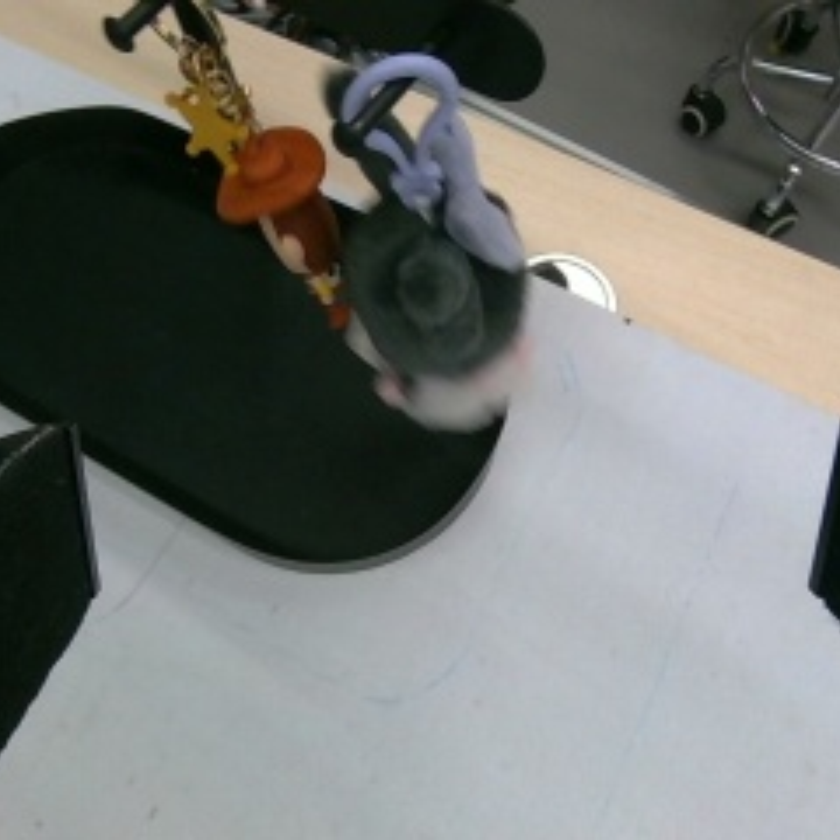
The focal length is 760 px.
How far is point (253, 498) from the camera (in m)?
0.329
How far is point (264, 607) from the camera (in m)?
0.315
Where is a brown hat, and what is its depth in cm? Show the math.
Location: (274, 180)
Opposite edges: (219, 198), (319, 148)
Apparent size = √((319 - 219)² + (198 - 148)²) = 112 px
True size ≈ 3.8 cm
Distance = focal length × true size / apparent size = 760 × 3.8 / 112 = 25.8 cm
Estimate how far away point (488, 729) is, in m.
0.295
